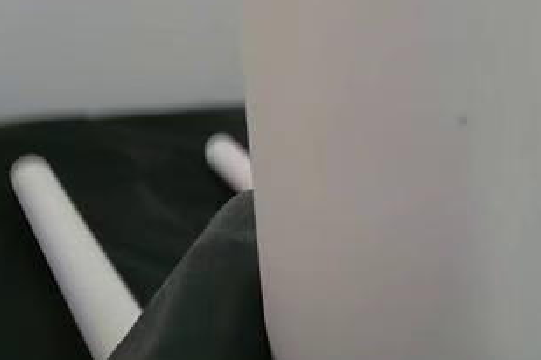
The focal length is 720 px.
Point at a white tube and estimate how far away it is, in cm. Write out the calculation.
Position in the image: (104, 308)
Edges: (51, 266), (96, 244)
Apparent span = √((96 - 51)² + (266 - 244)²) = 50 px
Real span ≈ 2.7 cm
Distance from the camera = focal length · real span / apparent span = 720 · 2.7 / 50 = 38.9 cm
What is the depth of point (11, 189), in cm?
47.2
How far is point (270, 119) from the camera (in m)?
0.058
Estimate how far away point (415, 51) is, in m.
0.052
